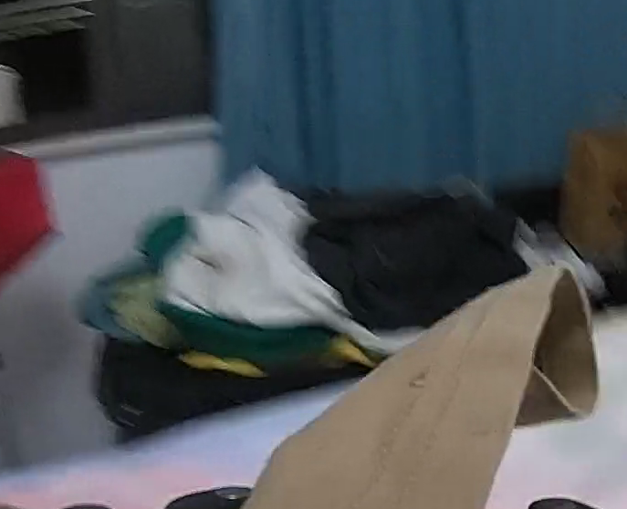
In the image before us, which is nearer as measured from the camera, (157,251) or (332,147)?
(157,251)

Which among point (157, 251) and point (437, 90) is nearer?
point (157, 251)

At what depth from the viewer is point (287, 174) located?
146.2cm

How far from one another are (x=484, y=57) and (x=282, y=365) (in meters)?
0.90

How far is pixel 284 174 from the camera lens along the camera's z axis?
1.46 m

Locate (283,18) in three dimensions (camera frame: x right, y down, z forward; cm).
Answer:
(-6.4, -50.6, 139.1)

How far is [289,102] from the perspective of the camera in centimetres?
143.5

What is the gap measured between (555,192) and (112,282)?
40.20 inches

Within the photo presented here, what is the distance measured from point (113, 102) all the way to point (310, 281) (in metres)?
0.80

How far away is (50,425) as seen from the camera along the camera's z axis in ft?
4.73

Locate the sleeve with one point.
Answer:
(447,410)

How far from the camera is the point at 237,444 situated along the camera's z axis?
15.81 inches

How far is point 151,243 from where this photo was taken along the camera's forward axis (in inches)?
49.27

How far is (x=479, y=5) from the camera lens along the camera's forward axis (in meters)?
1.47

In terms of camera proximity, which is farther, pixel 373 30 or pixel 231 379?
pixel 373 30

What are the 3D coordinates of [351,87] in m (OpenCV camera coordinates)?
(0.084, -0.370, 1.465)

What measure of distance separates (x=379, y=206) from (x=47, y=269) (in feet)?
2.48

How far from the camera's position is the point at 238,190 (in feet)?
3.99
